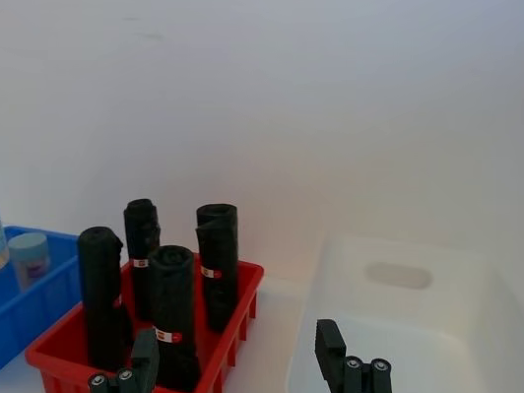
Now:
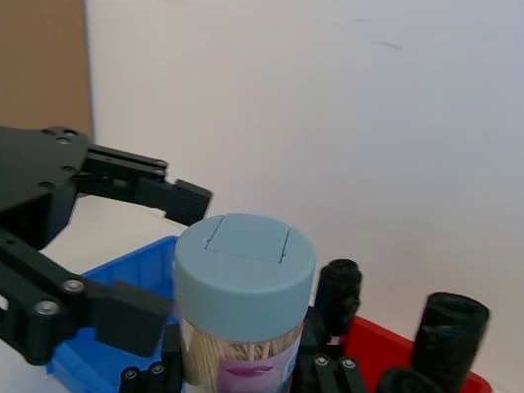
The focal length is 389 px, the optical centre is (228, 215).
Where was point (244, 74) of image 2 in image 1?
[50, 73]
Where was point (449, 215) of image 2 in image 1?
[225, 159]
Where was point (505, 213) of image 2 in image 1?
[257, 149]
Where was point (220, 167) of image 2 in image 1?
[48, 160]
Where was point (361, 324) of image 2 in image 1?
hidden
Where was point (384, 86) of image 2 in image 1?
[160, 69]
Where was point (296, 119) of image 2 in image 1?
[102, 105]
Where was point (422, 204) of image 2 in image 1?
[206, 155]
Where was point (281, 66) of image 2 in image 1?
[79, 62]
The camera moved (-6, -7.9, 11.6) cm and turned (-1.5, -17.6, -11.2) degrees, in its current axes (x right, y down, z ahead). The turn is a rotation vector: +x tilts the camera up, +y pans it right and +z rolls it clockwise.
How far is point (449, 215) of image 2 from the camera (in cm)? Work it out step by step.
Match in image 1: (225, 159)
Lens distortion: small
Corrected for the turn = (225, 159) rotated by (1.5, 17.6, 11.2) degrees = (360, 158)
Parallax in x = 360 - 449 = -89 px
Pixels from centre = 360 - 228 = 132 px
Depth = (focal length × move right - pixels from centre × move ahead) / parallax = (389 × (-6) - 132 × 11.6) / (-89) = (-2334 - 1531.2) / (-89) = -3865.2 / (-89) = 43.4 cm
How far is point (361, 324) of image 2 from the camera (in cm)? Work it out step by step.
Match in image 1: hidden, so can't triangulate
Depth by eye ≈ 42.7 cm
